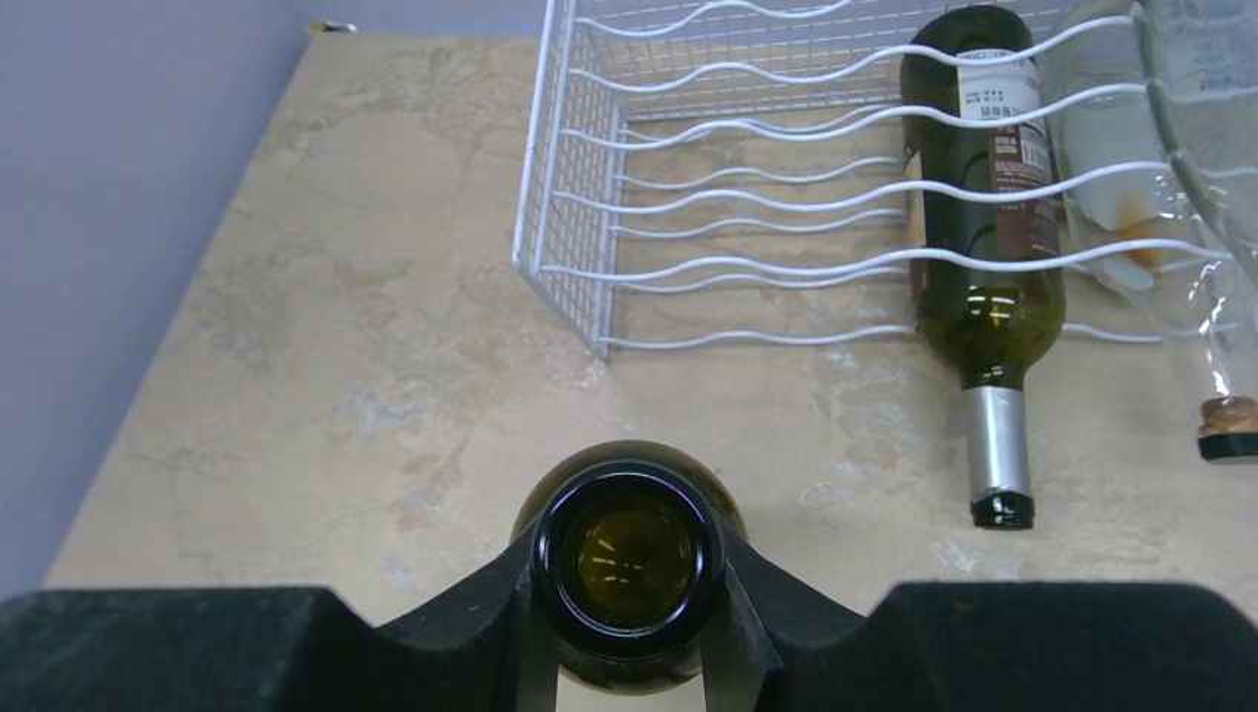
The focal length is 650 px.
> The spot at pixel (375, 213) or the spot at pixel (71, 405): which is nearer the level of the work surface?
The one that's lower is the spot at pixel (375, 213).
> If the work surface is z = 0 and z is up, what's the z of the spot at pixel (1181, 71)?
The spot at pixel (1181, 71) is 13.7 cm above the work surface.
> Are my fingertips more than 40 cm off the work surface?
nope
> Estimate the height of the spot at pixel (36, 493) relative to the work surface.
The spot at pixel (36, 493) is 1.7 cm above the work surface.
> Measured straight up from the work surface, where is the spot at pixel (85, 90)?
Measured up from the work surface, the spot at pixel (85, 90) is at 11.4 cm.
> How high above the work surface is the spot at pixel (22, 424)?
Relative to the work surface, the height of the spot at pixel (22, 424) is 4.6 cm.
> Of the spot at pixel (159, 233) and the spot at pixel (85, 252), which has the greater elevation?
The one that's higher is the spot at pixel (85, 252).
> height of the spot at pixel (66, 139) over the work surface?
Measured up from the work surface, the spot at pixel (66, 139) is at 11.0 cm.
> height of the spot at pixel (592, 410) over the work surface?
Relative to the work surface, the height of the spot at pixel (592, 410) is 0.0 cm.
